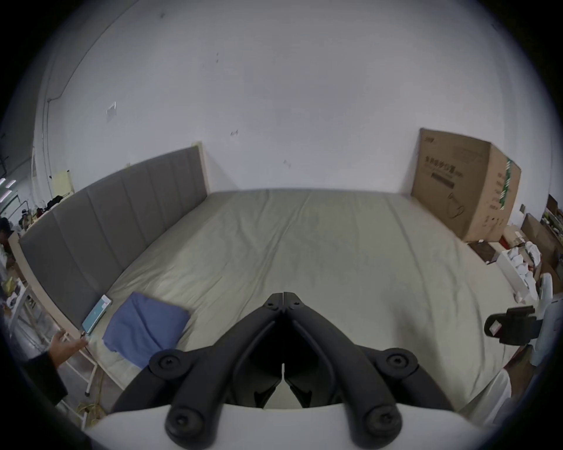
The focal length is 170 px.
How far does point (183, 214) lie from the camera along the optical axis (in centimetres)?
83.0

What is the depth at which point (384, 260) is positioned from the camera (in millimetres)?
454

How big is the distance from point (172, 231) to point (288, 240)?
0.55 m

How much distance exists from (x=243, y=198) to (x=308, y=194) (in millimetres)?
382

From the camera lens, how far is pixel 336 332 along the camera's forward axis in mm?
64

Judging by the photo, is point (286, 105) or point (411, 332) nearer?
point (411, 332)

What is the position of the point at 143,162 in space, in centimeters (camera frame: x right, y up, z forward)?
(-60.1, 27.7, 52.9)

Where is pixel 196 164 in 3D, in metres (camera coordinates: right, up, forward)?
(-0.539, 0.390, 0.927)

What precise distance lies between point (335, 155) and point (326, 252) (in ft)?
2.30

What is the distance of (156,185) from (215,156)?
0.51 m

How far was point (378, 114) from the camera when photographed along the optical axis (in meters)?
0.76

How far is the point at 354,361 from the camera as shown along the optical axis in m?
0.04

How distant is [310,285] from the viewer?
0.41 m

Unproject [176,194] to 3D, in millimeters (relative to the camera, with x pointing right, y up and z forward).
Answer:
(-557, 169, 764)

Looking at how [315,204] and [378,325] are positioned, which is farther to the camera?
[315,204]

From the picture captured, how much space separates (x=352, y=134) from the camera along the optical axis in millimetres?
858

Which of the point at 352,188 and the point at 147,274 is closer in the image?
the point at 147,274

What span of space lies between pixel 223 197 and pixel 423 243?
108.1 cm

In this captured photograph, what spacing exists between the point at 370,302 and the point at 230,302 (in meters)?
0.34

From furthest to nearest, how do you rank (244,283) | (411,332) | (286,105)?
1. (286,105)
2. (244,283)
3. (411,332)

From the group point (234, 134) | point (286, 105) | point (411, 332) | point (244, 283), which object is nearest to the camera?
point (411, 332)

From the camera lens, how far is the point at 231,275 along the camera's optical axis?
1.457ft

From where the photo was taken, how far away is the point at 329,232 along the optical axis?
0.61 meters
